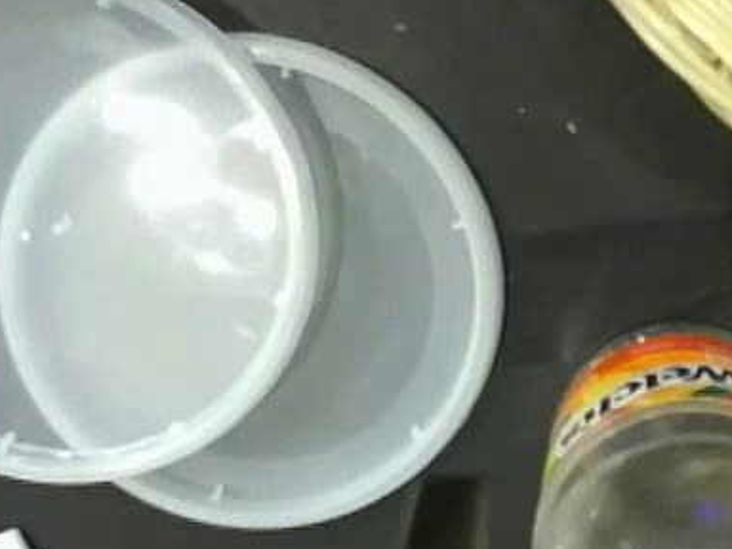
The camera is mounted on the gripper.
The spot at x=702, y=420 sits 242 millimetres from the camera.
The spot at x=117, y=345 sits 347 millimetres from the camera.
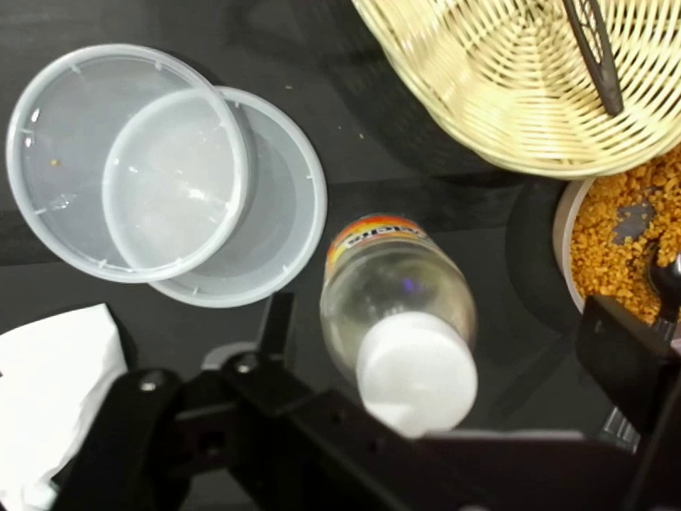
The woven basket at x=513, y=85 sits 259 millimetres from the camera.
The orange label at x=379, y=228 sits 231 millimetres from the camera.
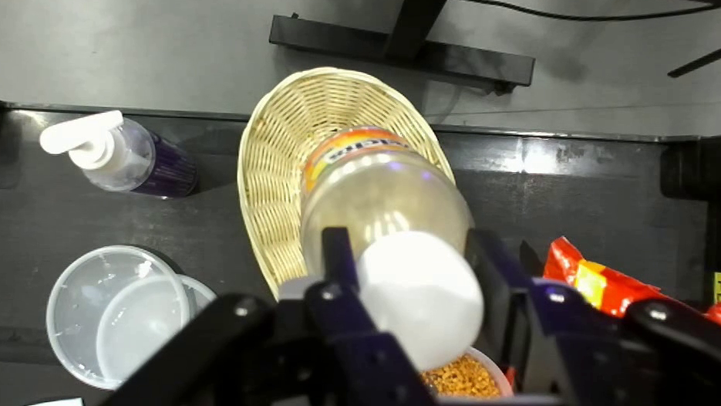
The service trolley at x=587, y=207 sits 504 millimetres from the camera.
The spot at x=136, y=95 sits 1370 millimetres from the camera.
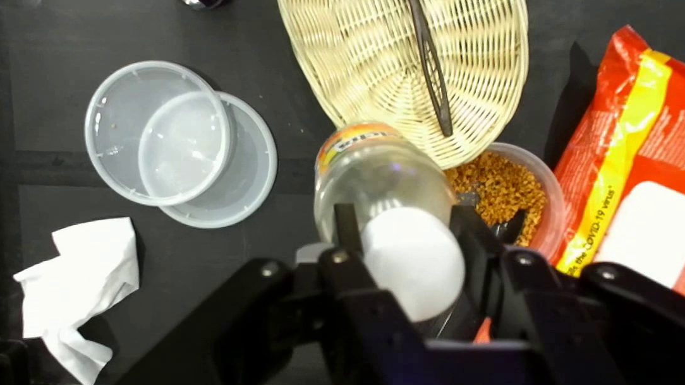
The orange-labelled bottle at x=385, y=180 sits 171 millimetres from the camera.
The spot at x=206, y=343 sits 91 millimetres from the camera.
